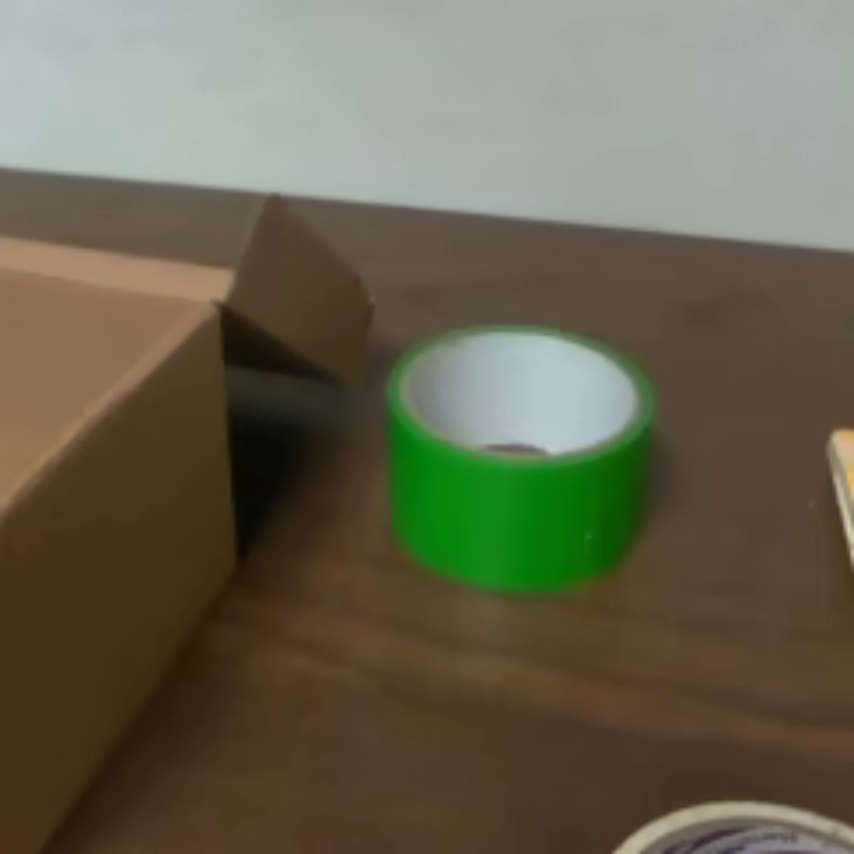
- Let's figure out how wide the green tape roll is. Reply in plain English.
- The physical width of the green tape roll comes out to 3.2 inches.
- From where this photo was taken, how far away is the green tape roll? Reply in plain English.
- The photo places the green tape roll at a depth of 16.6 inches.
